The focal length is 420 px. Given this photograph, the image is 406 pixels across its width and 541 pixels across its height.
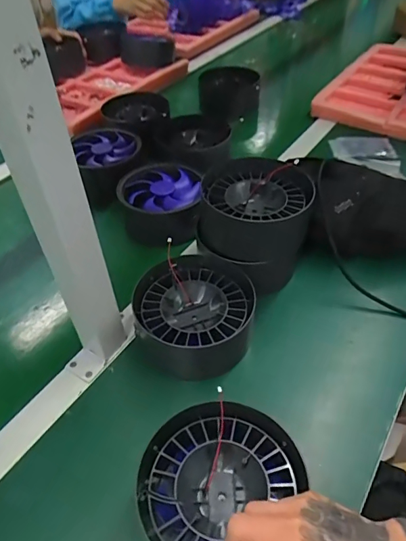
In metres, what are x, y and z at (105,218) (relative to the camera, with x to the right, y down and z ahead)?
(-0.159, -0.086, 0.695)

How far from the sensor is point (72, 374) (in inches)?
19.34

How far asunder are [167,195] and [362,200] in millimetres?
285

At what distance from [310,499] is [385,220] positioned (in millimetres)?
406

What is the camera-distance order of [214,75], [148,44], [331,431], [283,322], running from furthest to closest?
1. [148,44]
2. [214,75]
3. [283,322]
4. [331,431]

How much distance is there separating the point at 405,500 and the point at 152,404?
0.36 metres

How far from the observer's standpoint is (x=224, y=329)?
471 mm

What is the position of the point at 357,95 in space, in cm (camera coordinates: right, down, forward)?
(36.5, -41.4, 100.0)

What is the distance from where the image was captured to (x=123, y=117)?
907 millimetres

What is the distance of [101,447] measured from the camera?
1.421 feet

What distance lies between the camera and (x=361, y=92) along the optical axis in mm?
1016

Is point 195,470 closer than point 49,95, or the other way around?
point 49,95

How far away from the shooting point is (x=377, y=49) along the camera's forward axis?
118.1 centimetres

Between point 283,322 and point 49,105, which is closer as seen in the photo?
point 49,105

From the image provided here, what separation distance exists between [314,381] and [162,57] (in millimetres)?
1060

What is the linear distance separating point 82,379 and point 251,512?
0.848ft

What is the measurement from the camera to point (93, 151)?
30.53 inches

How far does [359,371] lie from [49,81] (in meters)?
0.42

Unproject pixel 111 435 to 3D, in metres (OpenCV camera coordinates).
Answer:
(-0.096, 0.173, 0.443)

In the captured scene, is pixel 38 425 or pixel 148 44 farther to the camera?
pixel 148 44

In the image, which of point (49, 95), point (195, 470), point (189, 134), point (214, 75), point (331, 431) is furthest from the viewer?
point (214, 75)

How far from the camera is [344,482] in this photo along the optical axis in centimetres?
39.8

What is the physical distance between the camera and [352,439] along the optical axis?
16.96 inches
